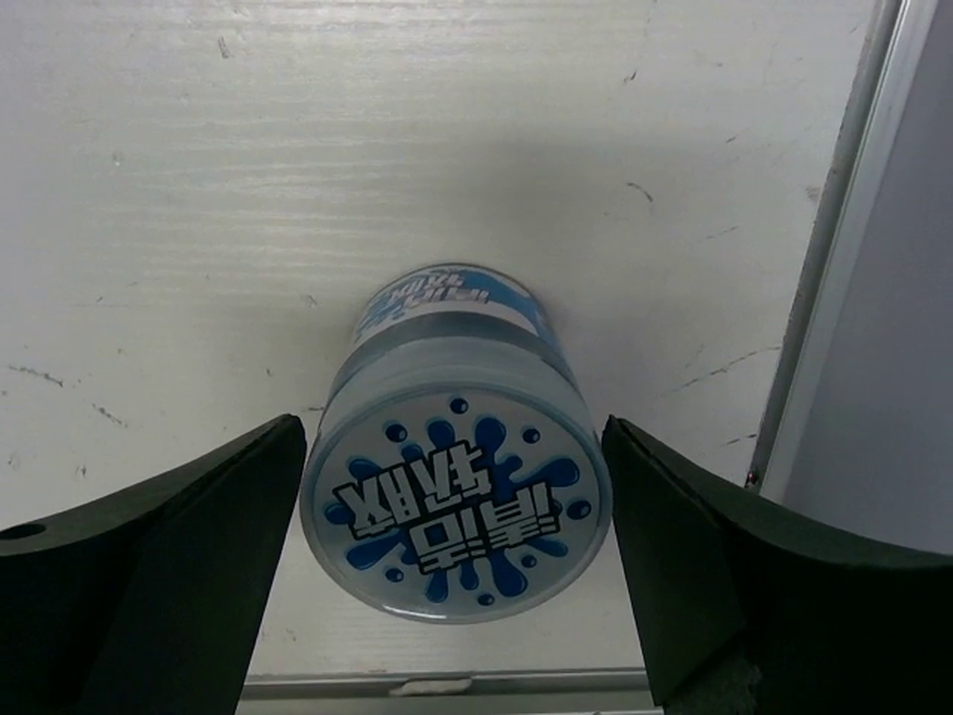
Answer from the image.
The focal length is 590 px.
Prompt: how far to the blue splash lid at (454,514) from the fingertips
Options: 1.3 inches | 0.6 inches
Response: 1.3 inches

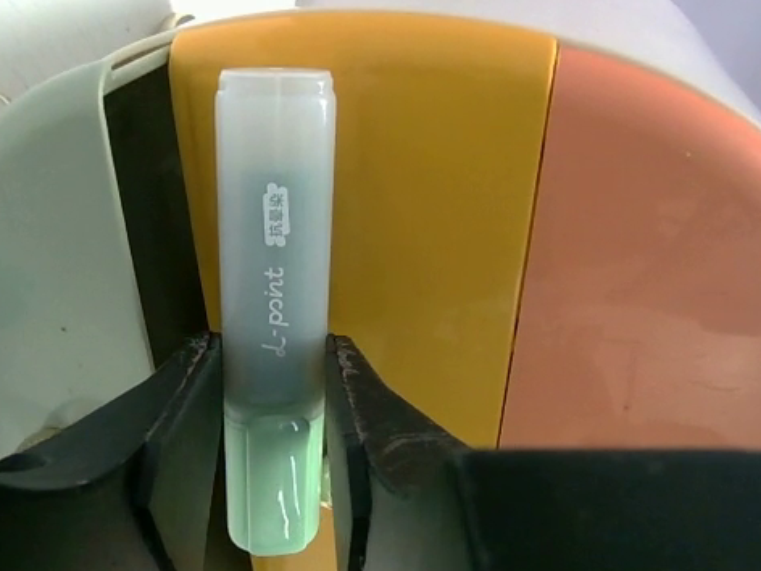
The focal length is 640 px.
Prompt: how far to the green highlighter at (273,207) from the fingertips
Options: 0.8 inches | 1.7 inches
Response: 1.7 inches

